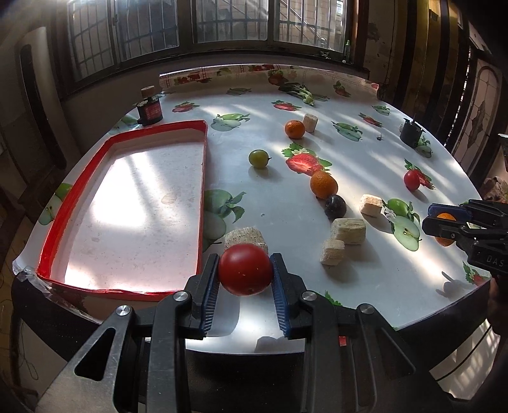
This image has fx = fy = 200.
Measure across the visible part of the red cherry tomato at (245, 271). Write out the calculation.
Actual size ≈ 3.0 cm
Edge pixels: (245, 243), (245, 295)
Apparent size = 295 − 243 = 52 px
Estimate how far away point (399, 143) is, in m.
0.362
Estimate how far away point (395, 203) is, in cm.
22.8
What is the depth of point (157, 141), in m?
0.330
